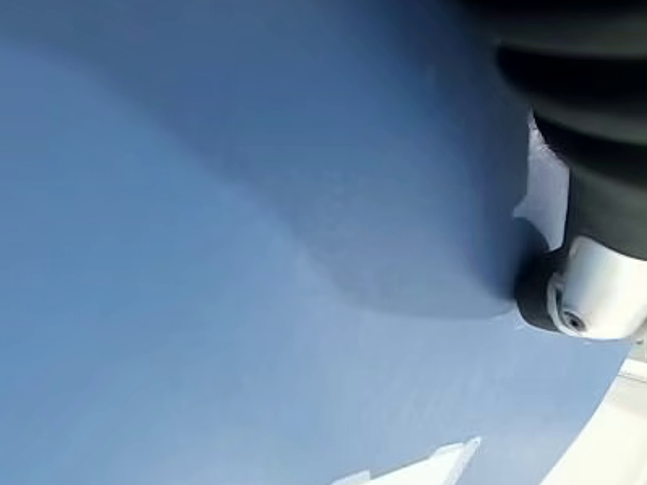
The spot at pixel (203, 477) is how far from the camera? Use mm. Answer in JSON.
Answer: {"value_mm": 85}
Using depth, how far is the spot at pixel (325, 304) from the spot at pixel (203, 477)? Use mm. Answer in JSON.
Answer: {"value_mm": 35}
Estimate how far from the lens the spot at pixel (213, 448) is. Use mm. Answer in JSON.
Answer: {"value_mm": 84}
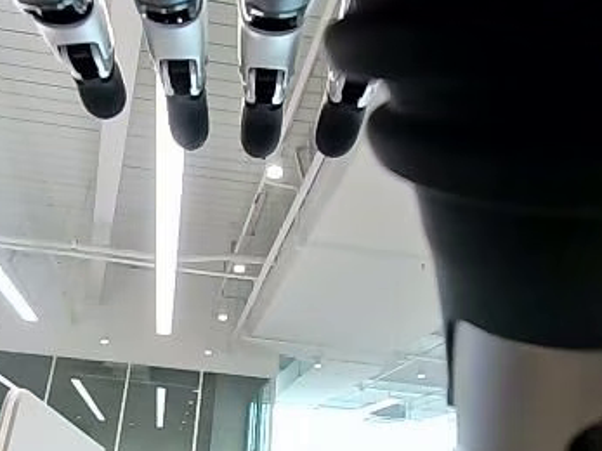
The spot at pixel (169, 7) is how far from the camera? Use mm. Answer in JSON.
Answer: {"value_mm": 114}
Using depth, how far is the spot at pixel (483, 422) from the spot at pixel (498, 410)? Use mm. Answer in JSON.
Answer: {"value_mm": 4}
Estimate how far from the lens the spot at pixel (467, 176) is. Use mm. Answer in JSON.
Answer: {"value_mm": 59}
